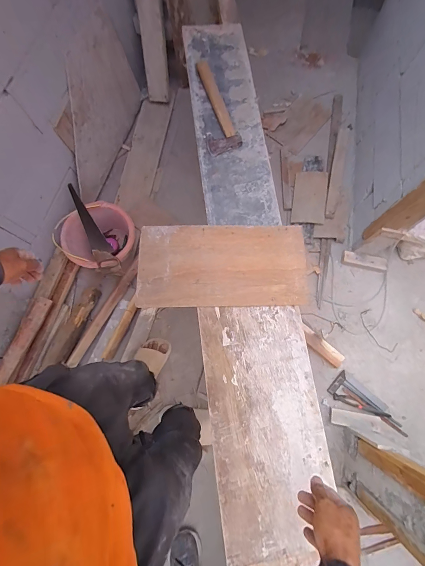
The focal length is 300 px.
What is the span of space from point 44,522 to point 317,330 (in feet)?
4.044

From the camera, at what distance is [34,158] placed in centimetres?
110.0

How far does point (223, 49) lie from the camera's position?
880 mm

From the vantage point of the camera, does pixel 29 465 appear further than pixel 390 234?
No

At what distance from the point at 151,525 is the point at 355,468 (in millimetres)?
953

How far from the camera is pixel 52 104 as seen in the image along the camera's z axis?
1.053m

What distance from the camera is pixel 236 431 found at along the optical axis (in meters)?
0.678

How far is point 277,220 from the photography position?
2.571ft

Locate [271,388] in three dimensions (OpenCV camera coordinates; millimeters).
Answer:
(139, 242, 694)

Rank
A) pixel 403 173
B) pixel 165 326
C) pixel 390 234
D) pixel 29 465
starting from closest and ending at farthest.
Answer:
pixel 29 465
pixel 403 173
pixel 390 234
pixel 165 326

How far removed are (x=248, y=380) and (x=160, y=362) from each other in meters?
0.651

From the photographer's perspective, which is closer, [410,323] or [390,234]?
[390,234]

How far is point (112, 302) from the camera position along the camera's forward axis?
1.326 m

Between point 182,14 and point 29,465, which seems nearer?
point 29,465

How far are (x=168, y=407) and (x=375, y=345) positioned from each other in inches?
36.65

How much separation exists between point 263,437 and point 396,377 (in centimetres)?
89.5

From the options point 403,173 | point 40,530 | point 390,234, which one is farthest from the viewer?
point 390,234

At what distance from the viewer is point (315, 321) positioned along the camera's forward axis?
1.316m

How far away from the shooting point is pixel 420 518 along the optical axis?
0.745m

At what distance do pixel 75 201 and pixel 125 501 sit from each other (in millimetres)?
1109

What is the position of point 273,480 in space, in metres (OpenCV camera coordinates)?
(0.133, 0.422, 0.655)

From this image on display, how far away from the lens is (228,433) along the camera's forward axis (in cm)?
67.7

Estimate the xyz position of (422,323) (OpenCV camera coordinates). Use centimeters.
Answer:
(95.2, 18.1, 131.4)
